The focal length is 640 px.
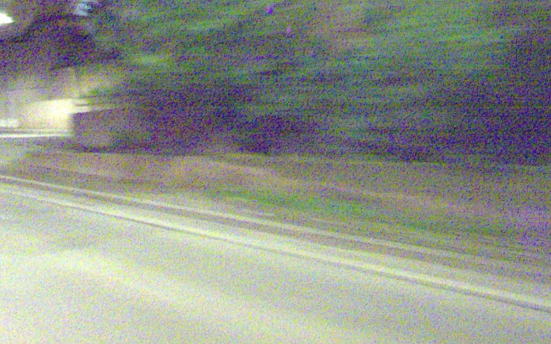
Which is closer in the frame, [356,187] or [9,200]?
[356,187]

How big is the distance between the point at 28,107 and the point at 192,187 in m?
29.3

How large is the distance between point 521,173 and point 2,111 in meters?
38.6

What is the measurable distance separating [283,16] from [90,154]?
7.27 meters

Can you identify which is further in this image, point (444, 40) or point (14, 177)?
point (14, 177)

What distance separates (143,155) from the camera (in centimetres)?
1221

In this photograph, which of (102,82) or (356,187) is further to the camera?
(102,82)

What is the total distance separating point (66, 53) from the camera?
38.0 meters

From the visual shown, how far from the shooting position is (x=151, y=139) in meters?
14.6

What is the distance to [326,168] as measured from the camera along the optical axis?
8.06 meters

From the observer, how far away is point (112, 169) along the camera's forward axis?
12.3 metres

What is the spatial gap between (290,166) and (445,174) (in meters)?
2.44

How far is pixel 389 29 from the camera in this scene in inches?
272

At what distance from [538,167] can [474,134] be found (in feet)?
3.63

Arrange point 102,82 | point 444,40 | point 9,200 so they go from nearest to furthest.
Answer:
point 444,40, point 9,200, point 102,82

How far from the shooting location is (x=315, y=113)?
30.3ft

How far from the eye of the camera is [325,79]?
361 inches

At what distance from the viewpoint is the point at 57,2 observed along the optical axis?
31193 millimetres

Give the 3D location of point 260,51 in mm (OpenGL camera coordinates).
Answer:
(-204, 1625, -8837)

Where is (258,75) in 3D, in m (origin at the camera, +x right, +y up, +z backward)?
(-0.26, 1.58, -10.80)

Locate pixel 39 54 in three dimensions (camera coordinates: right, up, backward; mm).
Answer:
(-13284, 6572, -37757)

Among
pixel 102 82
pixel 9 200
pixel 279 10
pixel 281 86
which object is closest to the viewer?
pixel 279 10

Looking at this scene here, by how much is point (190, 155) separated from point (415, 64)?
5.29 metres
